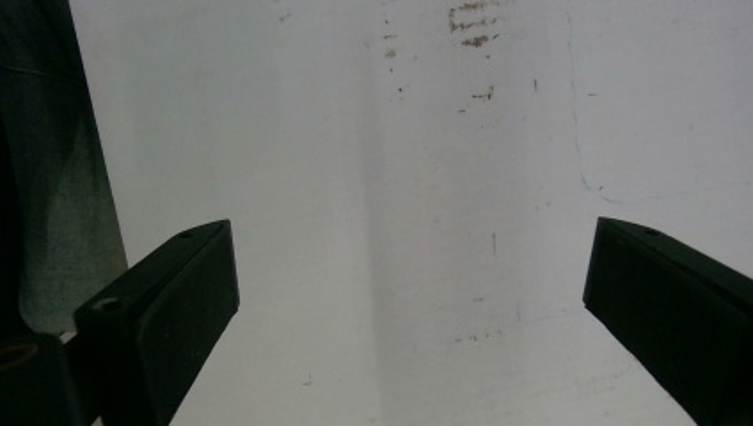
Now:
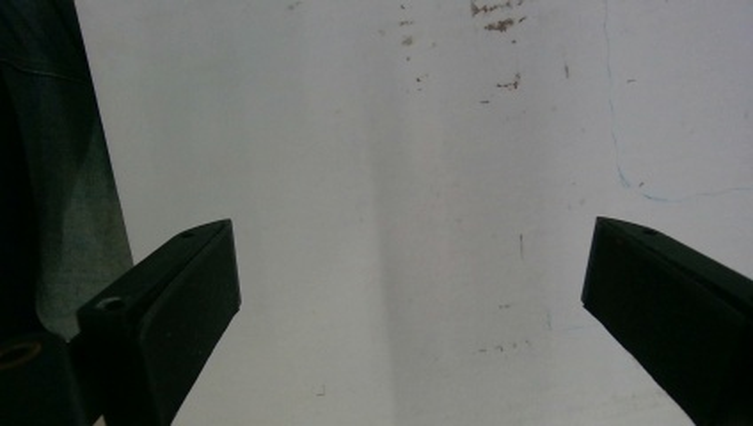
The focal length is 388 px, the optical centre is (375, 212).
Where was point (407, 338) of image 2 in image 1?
[388, 329]
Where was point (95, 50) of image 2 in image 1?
[90, 54]
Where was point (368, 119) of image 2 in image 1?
[354, 125]
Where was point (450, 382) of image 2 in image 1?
[428, 370]
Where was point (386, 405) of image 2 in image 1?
[368, 393]
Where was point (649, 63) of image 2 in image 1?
[607, 79]
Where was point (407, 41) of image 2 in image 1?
[390, 54]
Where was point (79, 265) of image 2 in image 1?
[63, 262]
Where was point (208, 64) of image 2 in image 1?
[202, 70]
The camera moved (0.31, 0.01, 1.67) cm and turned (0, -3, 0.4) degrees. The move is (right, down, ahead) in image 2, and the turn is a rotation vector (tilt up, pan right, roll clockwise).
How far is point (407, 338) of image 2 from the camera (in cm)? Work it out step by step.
Same point in image 1: (388, 329)
Lens distortion: small
With the camera's turn undone = (388, 329) rotated by (0, 3, -0.4) degrees = (409, 329)
Parallax in y = 329 - 338 = -9 px, too small to triangulate
Depth ~ 24.3 cm
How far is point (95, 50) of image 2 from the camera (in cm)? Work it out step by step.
Same point in image 1: (90, 54)
Lens distortion: small
With the camera's turn undone = (90, 54) rotated by (0, 3, -0.4) degrees = (119, 62)
Parallax in x = 119 - 95 = 24 px
Pixels from centre = 119 - 375 = -256 px
Depth = (focal length * move right - pixels from centre * move ahead) / parallax = (388 * 0.31 - (-256) * 1.67) / 24 = (120.28 - (-427.52)) / 24 = 547.8 / 24 = 22.8 cm
